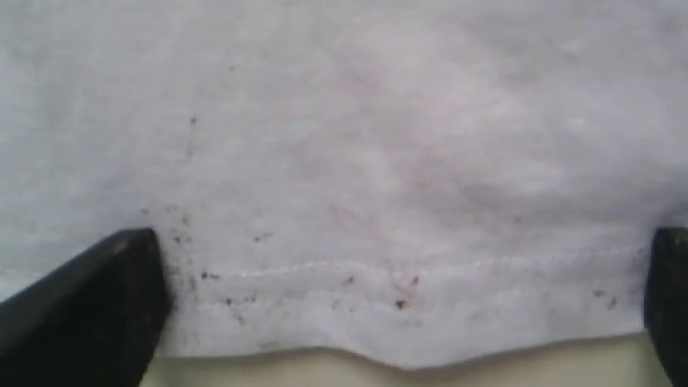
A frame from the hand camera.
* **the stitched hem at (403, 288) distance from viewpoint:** 4.9 inches
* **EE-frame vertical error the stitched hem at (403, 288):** down by 0.2 inches
